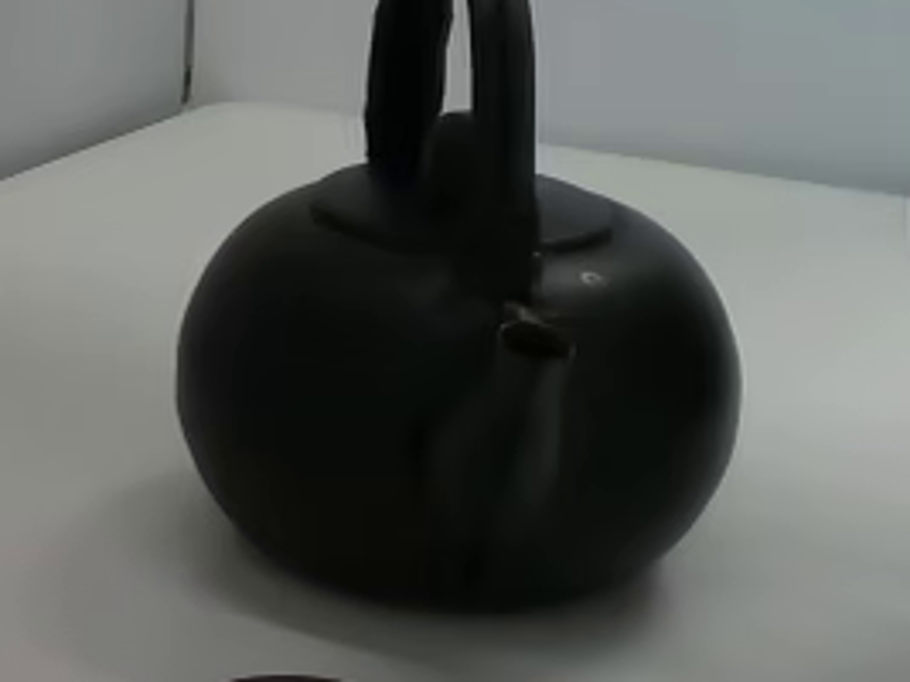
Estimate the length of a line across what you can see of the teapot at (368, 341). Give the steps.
Real size ≈ 11.4 cm
Edge pixels: (191, 446), (609, 201)
Apparent size = √((609 − 191)² + (446 − 201)²) = 485 px
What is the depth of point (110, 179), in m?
0.866
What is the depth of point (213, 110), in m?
1.000
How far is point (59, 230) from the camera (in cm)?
78.9
